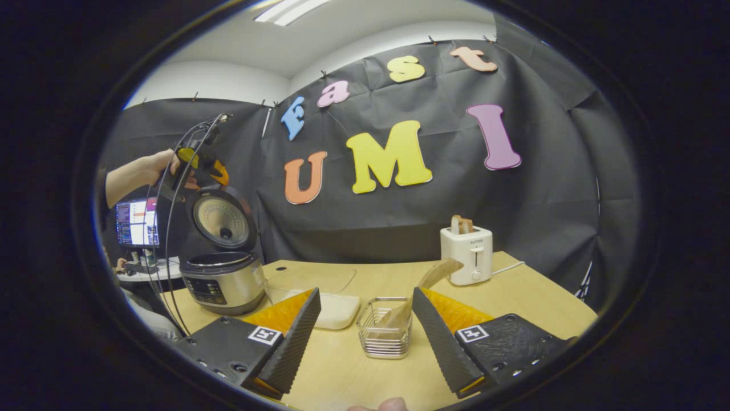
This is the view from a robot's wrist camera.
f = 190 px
<question>Please report the distance between the lens and the spot at (387, 222). Measure in centimeters. Roughly is fine.</question>
<answer>approximately 76 cm</answer>
<question>Depth to the spot at (396, 246), please. Measure in centimeters. Roughly is fine.</question>
<answer>approximately 76 cm</answer>
<question>Distance, the spot at (325, 307) to the spot at (380, 205), in centimeters? Roughly is fine.</question>
<answer>approximately 52 cm</answer>
<question>Estimate the camera's range to the spot at (325, 307). Measure in centimeters. Roughly is fine.</question>
<answer>approximately 37 cm</answer>
